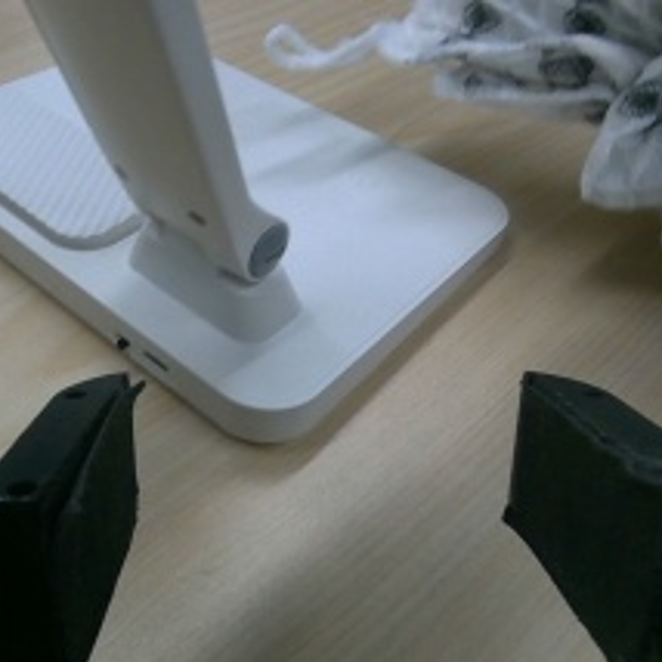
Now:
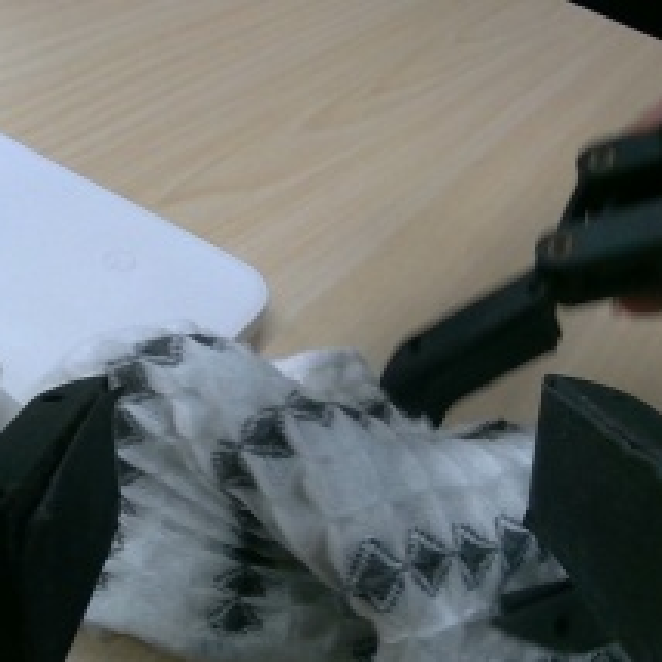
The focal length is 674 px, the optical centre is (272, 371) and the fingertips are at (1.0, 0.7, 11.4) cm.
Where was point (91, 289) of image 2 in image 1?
[342, 202]
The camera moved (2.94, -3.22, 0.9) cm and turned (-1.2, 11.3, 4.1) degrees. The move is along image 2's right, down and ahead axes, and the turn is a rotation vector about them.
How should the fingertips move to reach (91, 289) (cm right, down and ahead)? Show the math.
Match in image 1: (342, 202)
Lens distortion: small
Corrected for the turn = (342, 202) rotated by (1.2, -11.3, -4.1) degrees = (196, 187)
Disparity in x = 196 - 91 = 105 px
Pixels from centre = 196 - 272 = -76 px
Depth = (focal length * move right - pixels from centre * move ahead) / disparity = (674 * 2.94 - (-76) * 0.9) / 105 = (1981.56 - (-68.4)) / 105 = 2049.96 / 105 = 19.5 cm
Right of the camera = (x - centre x) * depth / focal length = (91 - 272) * 19.5 / 674 = -5.2 cm
Down from the camera = (y - centre y) * depth / focal length = (289 - 371) * 19.5 / 674 = -2.4 cm
From the fingertips = (right, down, depth) - fingertips = (-5.2, -2.4, 19.5) - (1.0, 0.7, 11.4) = (-6.2, -3.1, 8.1) cm
Between the fingers? no
